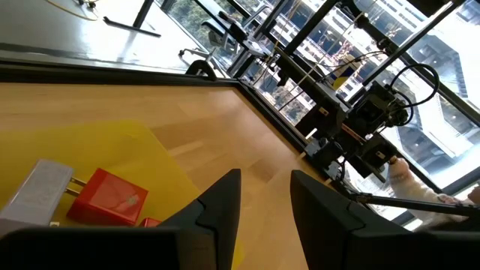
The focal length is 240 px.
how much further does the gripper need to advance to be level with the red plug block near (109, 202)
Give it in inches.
3.7 inches.
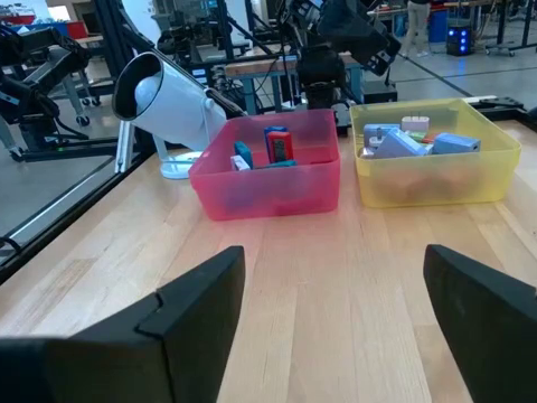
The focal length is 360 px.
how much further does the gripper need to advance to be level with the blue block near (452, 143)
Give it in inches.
15.1 inches.
